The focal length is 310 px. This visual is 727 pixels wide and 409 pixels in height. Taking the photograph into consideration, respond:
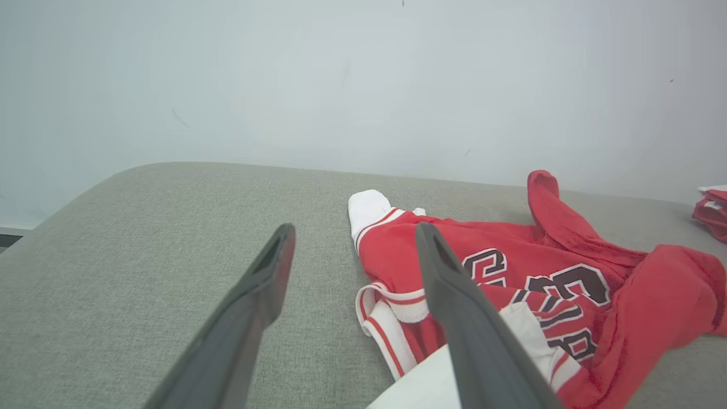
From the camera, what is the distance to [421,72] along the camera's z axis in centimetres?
54.3

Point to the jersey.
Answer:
[512, 287]

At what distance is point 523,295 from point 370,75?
446 millimetres

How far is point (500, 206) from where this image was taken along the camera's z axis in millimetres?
398

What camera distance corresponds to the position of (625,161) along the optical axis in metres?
0.66

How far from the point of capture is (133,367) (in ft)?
0.58

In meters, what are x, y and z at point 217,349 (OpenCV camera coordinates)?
(-0.030, 0.030, 0.061)

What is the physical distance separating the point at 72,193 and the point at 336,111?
1.954 ft

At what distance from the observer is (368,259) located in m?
0.24

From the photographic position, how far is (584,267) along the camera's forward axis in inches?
10.59

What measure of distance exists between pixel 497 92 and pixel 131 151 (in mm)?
717

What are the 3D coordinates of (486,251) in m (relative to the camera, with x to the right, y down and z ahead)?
(0.108, 0.042, 0.270)

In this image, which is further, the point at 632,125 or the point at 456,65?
the point at 632,125

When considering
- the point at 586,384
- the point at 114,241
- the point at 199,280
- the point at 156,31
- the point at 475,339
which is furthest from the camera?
the point at 156,31

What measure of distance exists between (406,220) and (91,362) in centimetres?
25.8

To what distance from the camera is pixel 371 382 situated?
0.613 feet

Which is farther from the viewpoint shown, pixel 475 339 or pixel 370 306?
pixel 370 306

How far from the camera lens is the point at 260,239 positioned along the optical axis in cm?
28.2
